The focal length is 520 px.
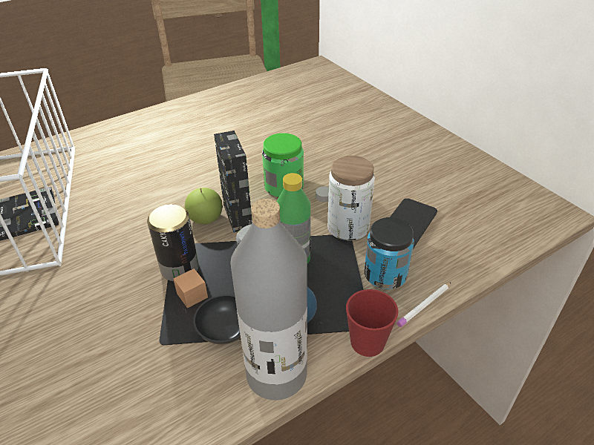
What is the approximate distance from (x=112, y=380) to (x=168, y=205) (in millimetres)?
277

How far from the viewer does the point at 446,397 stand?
1.581 metres

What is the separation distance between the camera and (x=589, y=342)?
172.5cm

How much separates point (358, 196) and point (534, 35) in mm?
459

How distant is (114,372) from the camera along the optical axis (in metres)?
0.755

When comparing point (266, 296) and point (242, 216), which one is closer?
point (266, 296)

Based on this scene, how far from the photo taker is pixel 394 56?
129.7 cm

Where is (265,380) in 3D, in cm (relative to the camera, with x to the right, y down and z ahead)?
(-4.2, 20.9, 68.9)

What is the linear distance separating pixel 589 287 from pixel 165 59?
1926 millimetres

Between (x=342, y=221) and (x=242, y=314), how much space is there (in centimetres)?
35.2

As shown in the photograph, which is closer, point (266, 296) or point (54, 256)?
point (266, 296)

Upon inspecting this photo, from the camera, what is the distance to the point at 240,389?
2.406 ft

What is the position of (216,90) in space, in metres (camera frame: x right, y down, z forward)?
(-0.217, -0.355, 1.402)

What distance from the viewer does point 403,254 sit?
81.2 cm

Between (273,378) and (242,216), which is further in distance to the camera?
(242,216)

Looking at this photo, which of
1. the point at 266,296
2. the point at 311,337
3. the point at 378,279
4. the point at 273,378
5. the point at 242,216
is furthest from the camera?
the point at 242,216

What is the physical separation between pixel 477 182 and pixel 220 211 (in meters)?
0.533

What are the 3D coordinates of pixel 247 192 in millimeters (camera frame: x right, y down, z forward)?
(-88, -54, 927)

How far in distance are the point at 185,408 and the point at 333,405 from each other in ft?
3.092

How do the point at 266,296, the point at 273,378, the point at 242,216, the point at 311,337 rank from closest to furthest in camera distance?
the point at 266,296 < the point at 273,378 < the point at 311,337 < the point at 242,216

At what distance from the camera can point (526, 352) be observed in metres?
1.302

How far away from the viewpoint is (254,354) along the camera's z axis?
2.160 ft

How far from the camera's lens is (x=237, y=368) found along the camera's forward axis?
0.759m
